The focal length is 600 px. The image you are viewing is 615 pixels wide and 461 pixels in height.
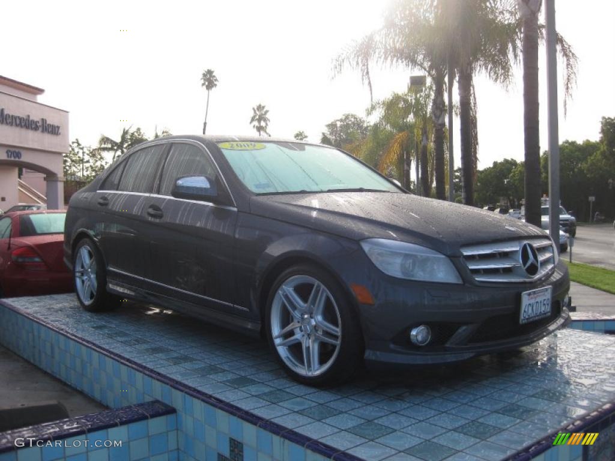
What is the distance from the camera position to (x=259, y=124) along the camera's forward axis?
76.3 m

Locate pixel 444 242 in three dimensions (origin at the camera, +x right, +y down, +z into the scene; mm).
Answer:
(689, 59, 3021)

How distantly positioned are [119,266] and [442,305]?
9.72 feet

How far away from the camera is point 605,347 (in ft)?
13.4

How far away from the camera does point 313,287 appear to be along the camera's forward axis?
10.7 feet

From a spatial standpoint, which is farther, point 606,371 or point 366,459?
point 606,371

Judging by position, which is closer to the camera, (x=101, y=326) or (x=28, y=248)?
(x=101, y=326)

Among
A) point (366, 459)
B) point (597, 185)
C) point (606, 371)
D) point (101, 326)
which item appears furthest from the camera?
point (597, 185)

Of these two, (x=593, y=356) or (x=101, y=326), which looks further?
(x=101, y=326)

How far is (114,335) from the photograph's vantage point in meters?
4.51

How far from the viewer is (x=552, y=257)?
12.1ft

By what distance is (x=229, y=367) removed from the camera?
3668mm

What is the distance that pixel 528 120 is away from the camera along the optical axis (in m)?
9.30

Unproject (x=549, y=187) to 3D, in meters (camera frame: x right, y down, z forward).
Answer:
(3.08, -0.55, 7.63)

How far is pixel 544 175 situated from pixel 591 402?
66.9 metres

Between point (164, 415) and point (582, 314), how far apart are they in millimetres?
4308

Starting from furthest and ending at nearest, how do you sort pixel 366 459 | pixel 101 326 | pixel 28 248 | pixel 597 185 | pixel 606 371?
1. pixel 597 185
2. pixel 28 248
3. pixel 101 326
4. pixel 606 371
5. pixel 366 459

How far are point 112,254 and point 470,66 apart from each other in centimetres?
1142

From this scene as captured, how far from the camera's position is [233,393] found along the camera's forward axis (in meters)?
3.13

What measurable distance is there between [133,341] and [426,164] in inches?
934

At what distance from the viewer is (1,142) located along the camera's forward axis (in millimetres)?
24281

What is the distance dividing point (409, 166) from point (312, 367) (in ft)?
97.5

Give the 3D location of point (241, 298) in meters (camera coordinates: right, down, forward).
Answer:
(-0.40, 0.41, 3.64)
